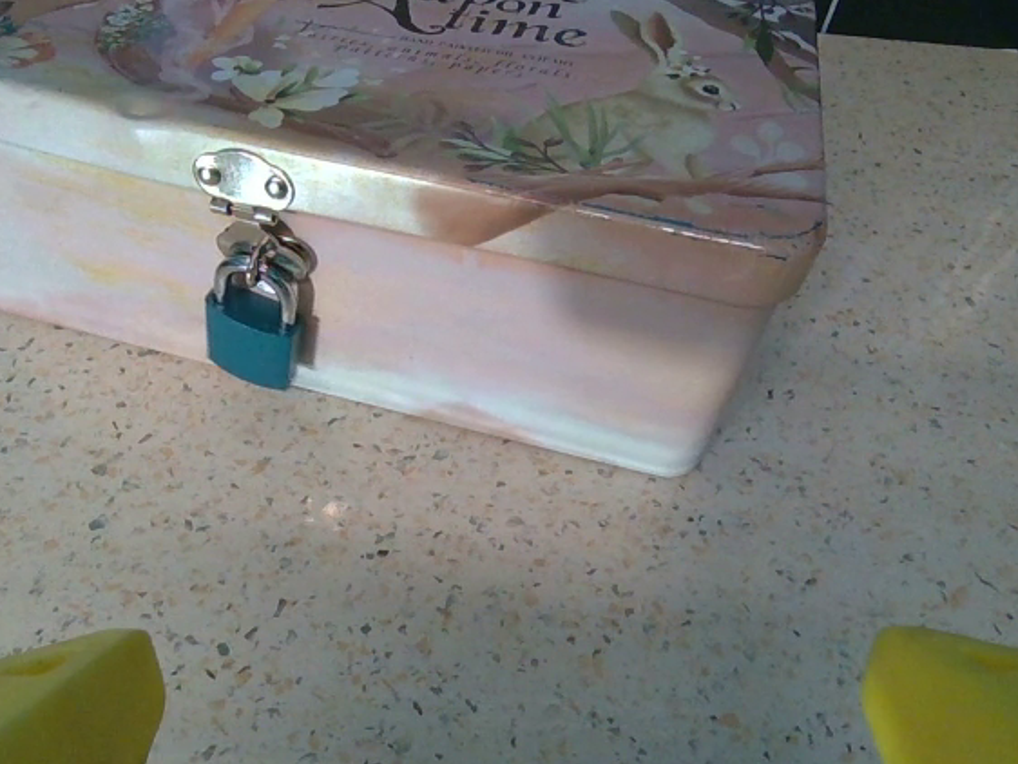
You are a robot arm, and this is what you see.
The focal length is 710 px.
<question>Treating the picture as a map oriented with south at the top, which is further south: the padlock or the metal hasp?
A. the padlock
B. the metal hasp</question>
<answer>B</answer>
<question>To push the padlock off the nearer of the photo's left and right edges, which side of it do I poke, right or left?
A. right
B. left</question>
<answer>A</answer>
